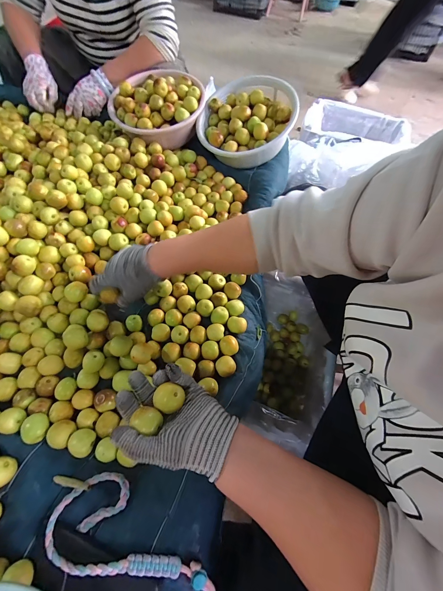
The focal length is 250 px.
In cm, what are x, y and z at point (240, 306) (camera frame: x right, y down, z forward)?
(3.6, 2.1, 47.9)

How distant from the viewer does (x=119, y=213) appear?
1.775ft

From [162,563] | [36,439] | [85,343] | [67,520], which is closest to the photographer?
[162,563]

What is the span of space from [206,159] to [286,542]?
0.743 m

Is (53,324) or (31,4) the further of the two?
(31,4)

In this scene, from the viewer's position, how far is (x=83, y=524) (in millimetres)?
302

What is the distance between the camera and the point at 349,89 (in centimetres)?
156.3

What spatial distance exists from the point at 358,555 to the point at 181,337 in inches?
12.92

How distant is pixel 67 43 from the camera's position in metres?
0.914

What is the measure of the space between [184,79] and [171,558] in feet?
3.132

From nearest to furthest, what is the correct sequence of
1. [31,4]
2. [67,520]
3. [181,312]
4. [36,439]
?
[67,520], [36,439], [181,312], [31,4]

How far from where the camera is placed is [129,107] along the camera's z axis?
623 millimetres

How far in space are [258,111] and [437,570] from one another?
31.18 inches

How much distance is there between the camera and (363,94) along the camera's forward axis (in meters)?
1.597

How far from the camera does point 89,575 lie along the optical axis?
261 mm

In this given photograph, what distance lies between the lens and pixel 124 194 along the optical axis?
1.810 feet

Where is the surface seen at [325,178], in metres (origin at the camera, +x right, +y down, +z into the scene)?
(0.343, -0.385, 0.828)

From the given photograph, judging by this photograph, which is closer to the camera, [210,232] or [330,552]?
[330,552]

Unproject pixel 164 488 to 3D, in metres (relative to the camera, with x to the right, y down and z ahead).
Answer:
(-0.073, 0.249, 0.323)

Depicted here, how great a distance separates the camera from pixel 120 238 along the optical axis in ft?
1.689

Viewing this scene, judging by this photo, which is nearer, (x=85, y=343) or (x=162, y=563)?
(x=162, y=563)

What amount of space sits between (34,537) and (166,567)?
0.172 meters

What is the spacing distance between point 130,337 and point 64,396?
128 mm
